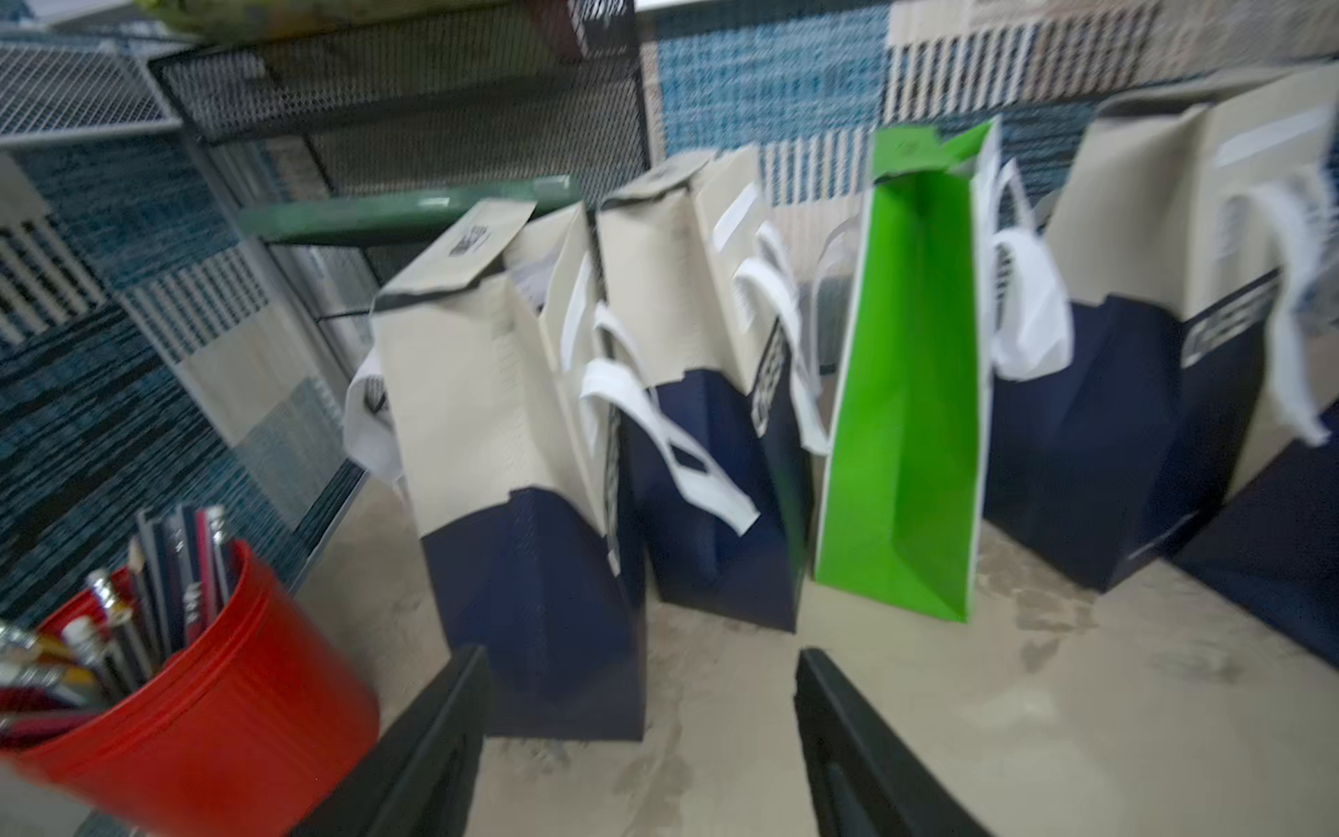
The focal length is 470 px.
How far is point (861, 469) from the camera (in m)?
0.292
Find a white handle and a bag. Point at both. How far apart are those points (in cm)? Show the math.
White handle: at (708, 489), depth ≈ 24.1 cm
Bag: at (1197, 181), depth ≈ 21.9 cm
Offset in the image plane ≈ 26.6 cm
Depth offset = 24.1 − 21.9 = 2.2 cm
Total distance = √(offset in the image plane² + depth offset²) = √(26.6² + 2.2²) = 26.7 cm
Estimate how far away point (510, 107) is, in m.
0.447
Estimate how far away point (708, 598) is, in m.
0.335
